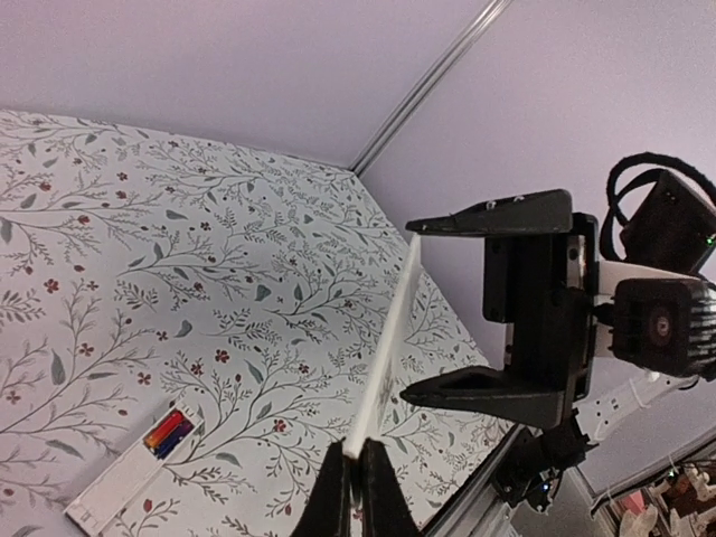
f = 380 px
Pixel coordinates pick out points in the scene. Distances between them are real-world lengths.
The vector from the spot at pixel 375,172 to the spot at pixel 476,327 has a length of 48 cm.
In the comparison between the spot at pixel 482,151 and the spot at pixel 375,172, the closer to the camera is the spot at pixel 482,151.
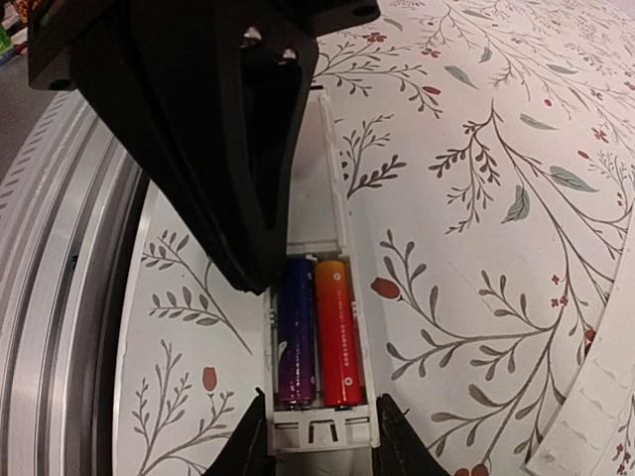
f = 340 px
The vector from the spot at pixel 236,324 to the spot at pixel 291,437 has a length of 5 cm.
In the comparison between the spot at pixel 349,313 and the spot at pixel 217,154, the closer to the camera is the spot at pixel 217,154.
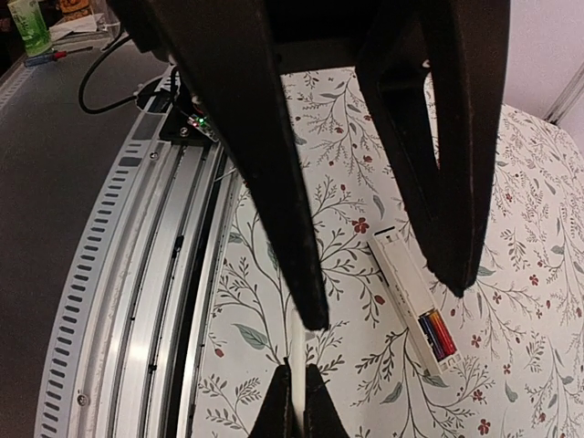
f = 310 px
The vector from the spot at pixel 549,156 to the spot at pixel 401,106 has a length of 60 cm.
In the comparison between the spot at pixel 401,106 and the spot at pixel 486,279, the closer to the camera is the spot at pixel 401,106.
